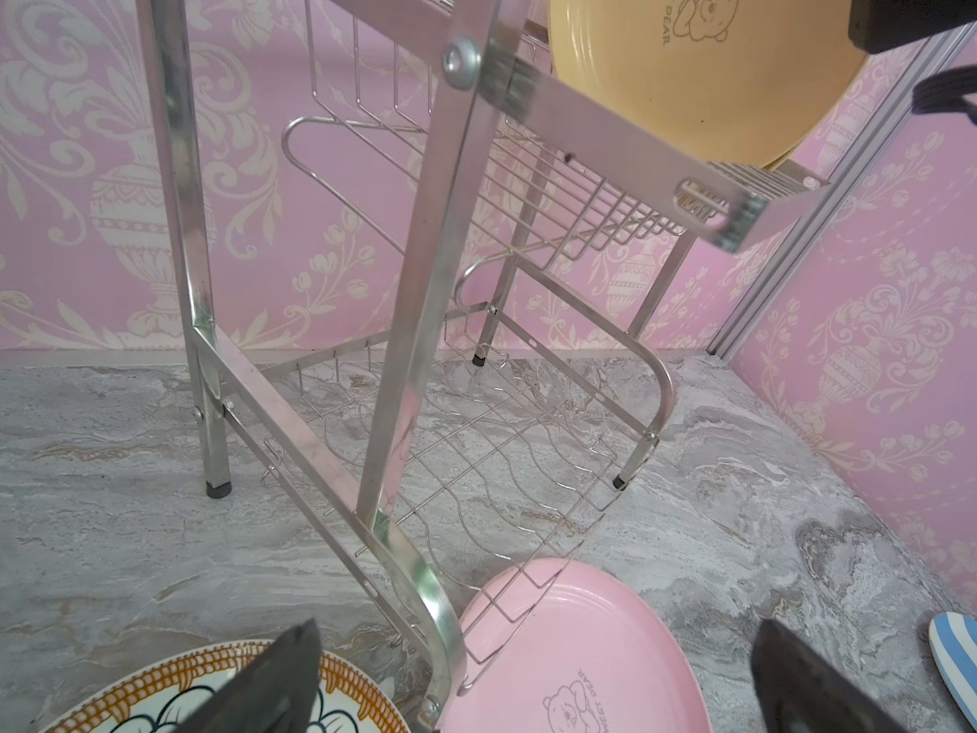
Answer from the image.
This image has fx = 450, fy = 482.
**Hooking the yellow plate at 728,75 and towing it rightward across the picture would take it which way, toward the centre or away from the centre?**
away from the centre

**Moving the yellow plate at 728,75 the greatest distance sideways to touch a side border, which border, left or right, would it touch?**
left

